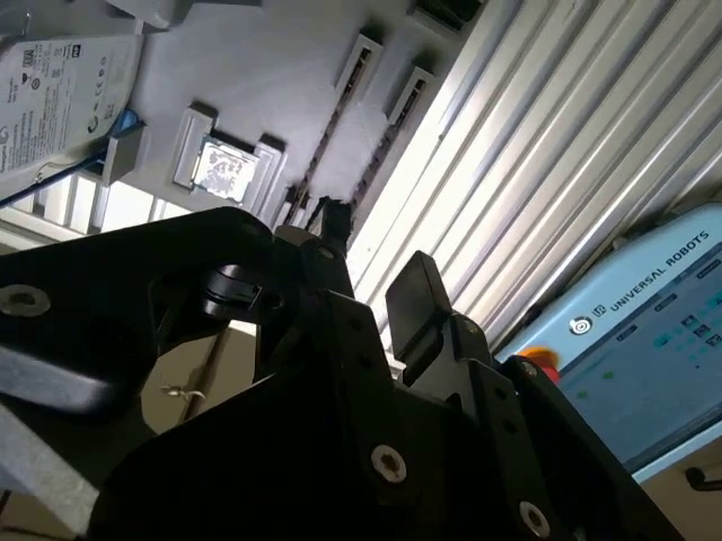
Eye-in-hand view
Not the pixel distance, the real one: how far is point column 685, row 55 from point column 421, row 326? 28.0 centimeters
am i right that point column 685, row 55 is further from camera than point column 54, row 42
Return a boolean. true
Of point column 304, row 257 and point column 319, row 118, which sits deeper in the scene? point column 319, row 118
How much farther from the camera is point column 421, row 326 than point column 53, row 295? 5.8 centimeters
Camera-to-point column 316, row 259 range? 11.1 centimeters
